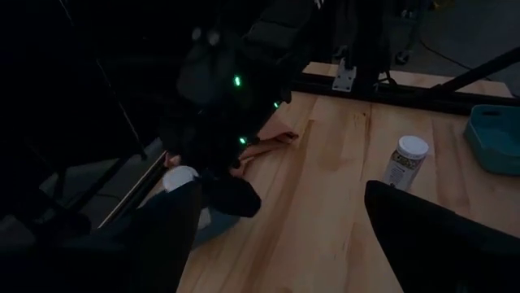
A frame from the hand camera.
<question>After going 14 in forward, am I still short of the tan-lidded spice jar? Write 1 for yes and 0 for no.</question>
<answer>0</answer>
<question>Which side would I find the tan-lidded spice jar on relative to my fingers, left or right? Tell me briefly.</question>
<answer>The answer is right.</answer>
